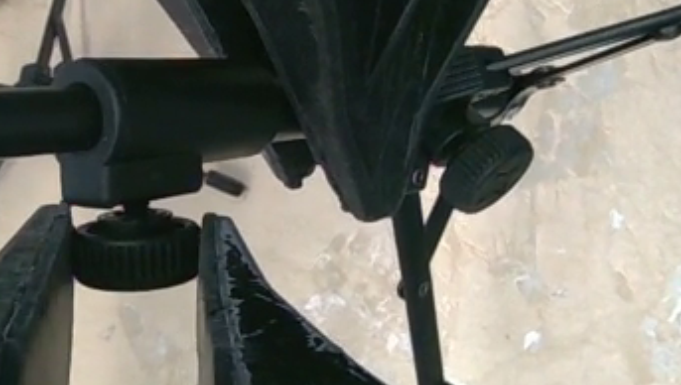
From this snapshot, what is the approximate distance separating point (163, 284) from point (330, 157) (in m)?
0.067

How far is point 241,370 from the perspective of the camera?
0.085 metres

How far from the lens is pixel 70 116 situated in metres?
0.119

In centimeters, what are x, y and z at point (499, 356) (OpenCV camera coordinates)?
(7.5, 7.9, 45.4)

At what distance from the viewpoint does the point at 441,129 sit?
190 mm

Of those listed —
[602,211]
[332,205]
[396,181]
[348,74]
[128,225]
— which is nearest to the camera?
[128,225]

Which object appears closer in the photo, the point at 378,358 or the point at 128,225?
the point at 128,225

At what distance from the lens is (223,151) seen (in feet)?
0.480

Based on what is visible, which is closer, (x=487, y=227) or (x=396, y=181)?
(x=396, y=181)

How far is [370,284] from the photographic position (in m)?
0.471

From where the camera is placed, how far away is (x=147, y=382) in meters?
0.078

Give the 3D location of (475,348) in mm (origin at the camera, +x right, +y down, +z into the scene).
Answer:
(64, 76, 457)

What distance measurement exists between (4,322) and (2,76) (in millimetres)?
493

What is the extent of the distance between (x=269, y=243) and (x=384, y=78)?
0.330 metres

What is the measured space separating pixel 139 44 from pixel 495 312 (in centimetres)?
25.3

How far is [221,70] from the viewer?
5.72 inches

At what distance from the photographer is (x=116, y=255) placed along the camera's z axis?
0.378 ft
